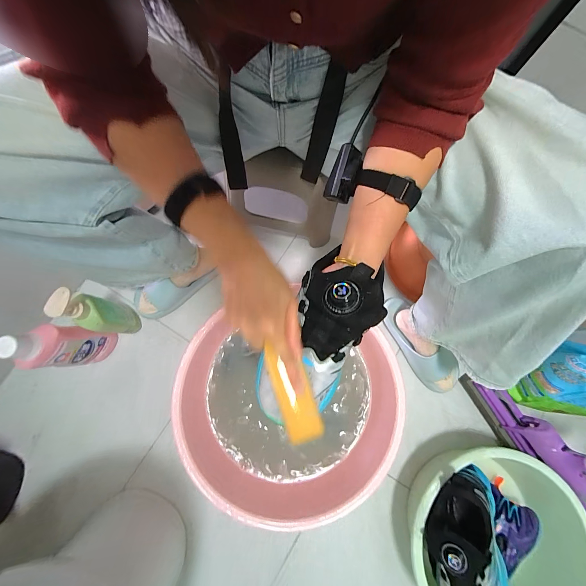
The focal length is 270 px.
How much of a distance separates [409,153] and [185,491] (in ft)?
2.627

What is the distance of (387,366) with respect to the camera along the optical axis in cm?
56.6

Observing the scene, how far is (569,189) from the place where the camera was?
268 millimetres

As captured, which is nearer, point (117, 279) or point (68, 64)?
point (68, 64)

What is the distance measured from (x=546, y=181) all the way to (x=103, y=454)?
3.029 feet

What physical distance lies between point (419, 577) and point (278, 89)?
85.6 cm

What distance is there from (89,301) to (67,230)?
0.216m

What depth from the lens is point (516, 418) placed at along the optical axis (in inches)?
24.99

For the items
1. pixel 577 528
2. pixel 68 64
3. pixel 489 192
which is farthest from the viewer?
pixel 577 528

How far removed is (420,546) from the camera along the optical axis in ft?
1.735

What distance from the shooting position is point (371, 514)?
655 mm

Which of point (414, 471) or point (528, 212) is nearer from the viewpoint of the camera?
point (528, 212)

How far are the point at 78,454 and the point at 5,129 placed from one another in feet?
2.165

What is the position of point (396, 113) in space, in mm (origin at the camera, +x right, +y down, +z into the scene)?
(115, -200, 300)

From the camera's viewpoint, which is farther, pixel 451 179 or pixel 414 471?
pixel 414 471

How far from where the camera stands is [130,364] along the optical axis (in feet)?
2.271

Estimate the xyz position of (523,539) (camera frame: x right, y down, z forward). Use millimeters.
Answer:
(482, 516, 562)

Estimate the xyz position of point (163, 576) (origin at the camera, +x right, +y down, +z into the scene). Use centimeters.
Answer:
(-26.7, 58.5, 55.5)

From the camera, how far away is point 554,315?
1.197 feet

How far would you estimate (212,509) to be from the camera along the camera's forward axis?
0.624 meters

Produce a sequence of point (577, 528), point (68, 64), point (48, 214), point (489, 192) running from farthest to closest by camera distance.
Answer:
1. point (577, 528)
2. point (48, 214)
3. point (489, 192)
4. point (68, 64)

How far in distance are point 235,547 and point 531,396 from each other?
75.9 centimetres

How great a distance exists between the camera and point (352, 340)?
31.1cm
